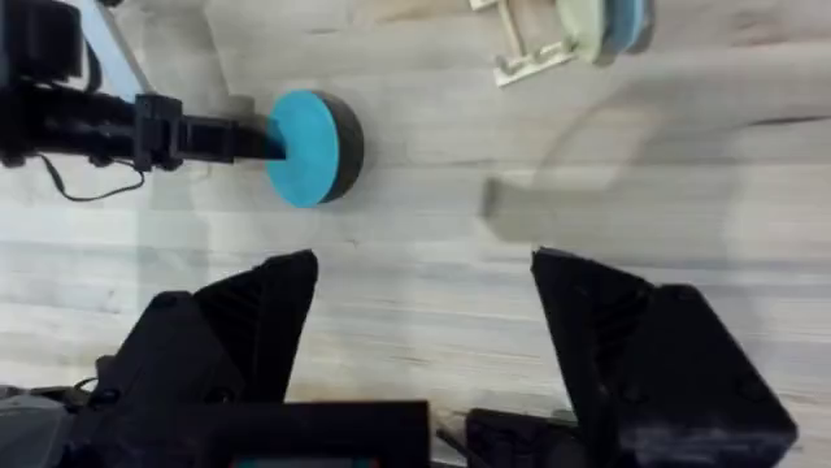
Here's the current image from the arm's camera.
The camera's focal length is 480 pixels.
| the yellow plate @ (x=582, y=24) camera depth (mm) | 338 |
| object width the turquoise plate @ (x=307, y=147) (mm) | 80 |
| point-to-point distance the yellow plate @ (x=582, y=24)–the turquoise plate @ (x=307, y=147) (mm) | 270 |
| the turquoise plate @ (x=307, y=147) depth (mm) | 468 |
| camera-to-rack distance (mm) | 398 |
